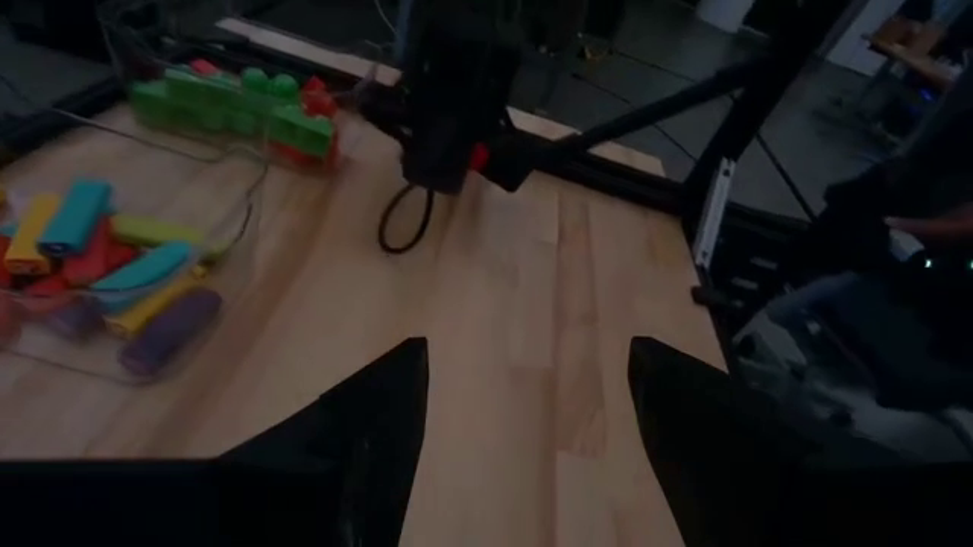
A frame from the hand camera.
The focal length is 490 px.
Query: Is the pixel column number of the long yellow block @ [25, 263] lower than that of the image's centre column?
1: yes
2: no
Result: 1
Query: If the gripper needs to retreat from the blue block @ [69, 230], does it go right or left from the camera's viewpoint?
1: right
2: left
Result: 1
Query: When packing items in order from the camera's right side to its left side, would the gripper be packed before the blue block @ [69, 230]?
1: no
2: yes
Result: 2
